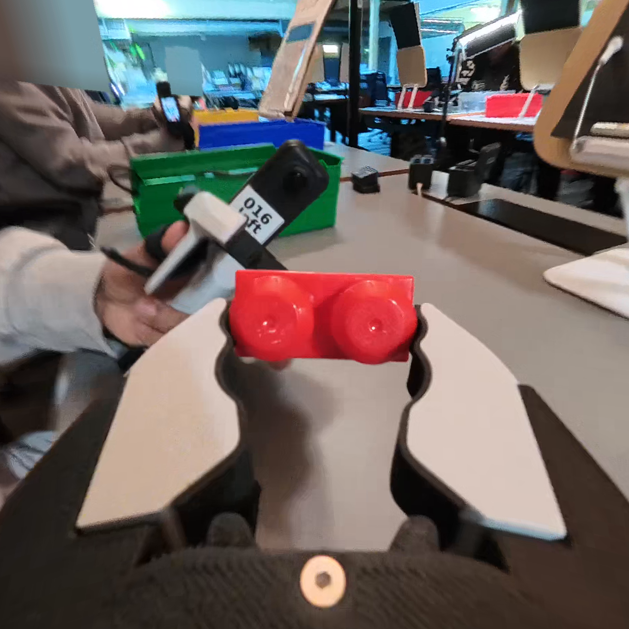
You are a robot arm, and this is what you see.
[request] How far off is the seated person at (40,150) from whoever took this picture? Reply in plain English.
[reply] The seated person at (40,150) has a depth from the camera of 855 millimetres.
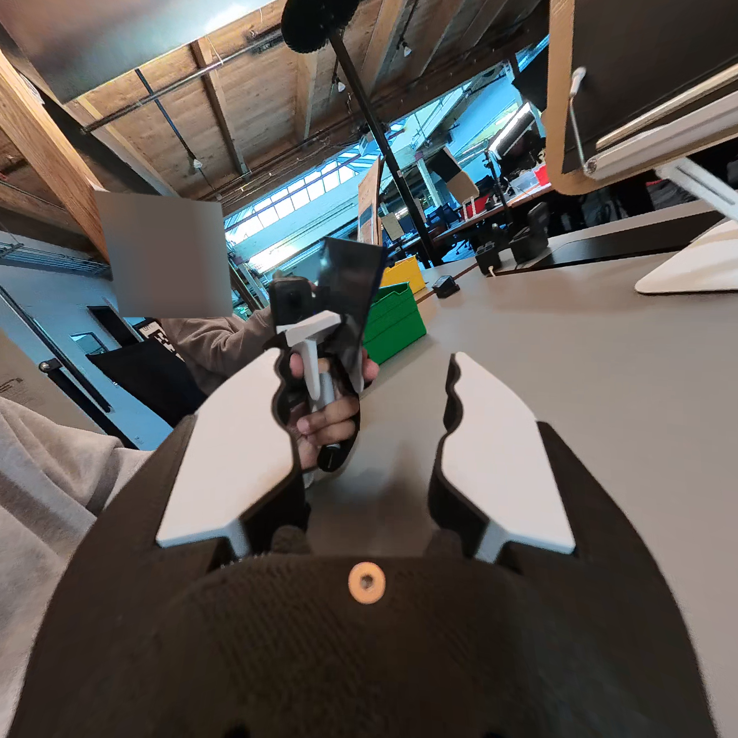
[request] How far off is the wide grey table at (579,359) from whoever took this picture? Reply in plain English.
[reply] The wide grey table at (579,359) has a depth from the camera of 287 millimetres.
